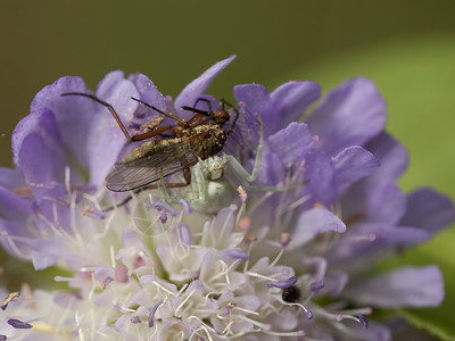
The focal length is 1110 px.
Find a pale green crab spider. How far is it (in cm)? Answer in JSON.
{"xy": [217, 184], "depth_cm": 7.9}
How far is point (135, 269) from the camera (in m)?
0.08
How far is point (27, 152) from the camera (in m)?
0.08
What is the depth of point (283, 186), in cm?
8.2
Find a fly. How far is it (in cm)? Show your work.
Pixel: (171, 147)
Edges: (107, 176), (237, 117)
Apparent size = √((237 - 107)² + (176 - 117)²) = 143 px
Real size ≈ 1.0 cm
Depth = focal length · real size / apparent size = 1110 · 1.0 / 143 = 7.8 cm
